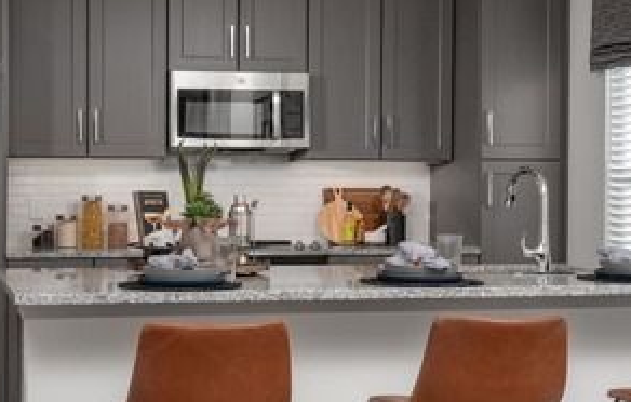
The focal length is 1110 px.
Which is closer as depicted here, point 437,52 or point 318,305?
point 318,305

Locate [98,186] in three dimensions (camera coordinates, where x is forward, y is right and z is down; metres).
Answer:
(5.92, -1.17, -0.08)

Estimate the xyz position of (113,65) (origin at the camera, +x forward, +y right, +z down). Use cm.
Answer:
(565, -104, -70)

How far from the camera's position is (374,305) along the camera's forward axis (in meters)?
3.63

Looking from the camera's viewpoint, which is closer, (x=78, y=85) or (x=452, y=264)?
(x=452, y=264)

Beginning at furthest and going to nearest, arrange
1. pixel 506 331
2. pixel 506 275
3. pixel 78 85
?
pixel 78 85 → pixel 506 275 → pixel 506 331

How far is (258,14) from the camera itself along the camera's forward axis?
5.87 metres

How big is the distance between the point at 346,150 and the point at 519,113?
910mm

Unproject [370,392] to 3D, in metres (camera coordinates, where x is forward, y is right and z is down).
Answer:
(3.64, 0.17, 0.62)

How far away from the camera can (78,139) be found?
5603 mm

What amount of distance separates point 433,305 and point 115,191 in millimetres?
2731

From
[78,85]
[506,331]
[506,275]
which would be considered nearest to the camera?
[506,331]

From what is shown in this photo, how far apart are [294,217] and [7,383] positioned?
6.11 ft

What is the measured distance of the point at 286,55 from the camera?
5925mm

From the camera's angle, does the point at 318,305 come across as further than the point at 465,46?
No

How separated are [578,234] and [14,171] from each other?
2.95 m

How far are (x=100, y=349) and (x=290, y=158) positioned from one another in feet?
9.80

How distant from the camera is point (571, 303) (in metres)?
3.83

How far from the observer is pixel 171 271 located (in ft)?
10.7

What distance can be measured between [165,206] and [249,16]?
1.10 metres

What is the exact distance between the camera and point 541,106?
5923 millimetres

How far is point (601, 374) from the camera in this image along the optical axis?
3.91m

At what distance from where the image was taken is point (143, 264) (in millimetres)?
3738
